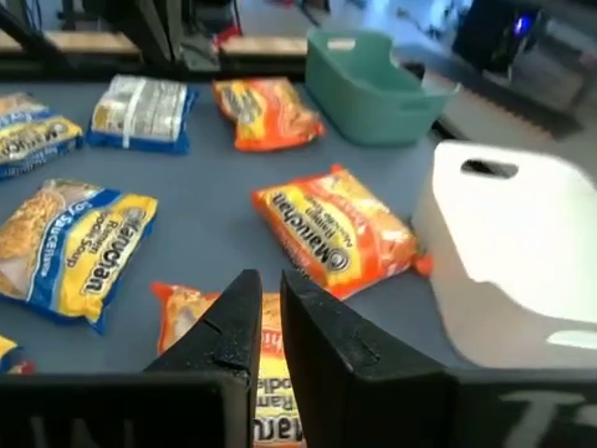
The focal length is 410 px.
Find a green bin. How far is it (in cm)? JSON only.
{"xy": [379, 105], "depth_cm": 46.6}
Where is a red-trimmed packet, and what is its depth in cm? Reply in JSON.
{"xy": [348, 243], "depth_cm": 33.4}
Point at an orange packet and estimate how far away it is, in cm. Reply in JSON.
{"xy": [260, 103], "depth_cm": 49.5}
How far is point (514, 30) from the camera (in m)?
3.01
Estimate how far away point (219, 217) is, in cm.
39.1
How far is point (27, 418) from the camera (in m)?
0.03
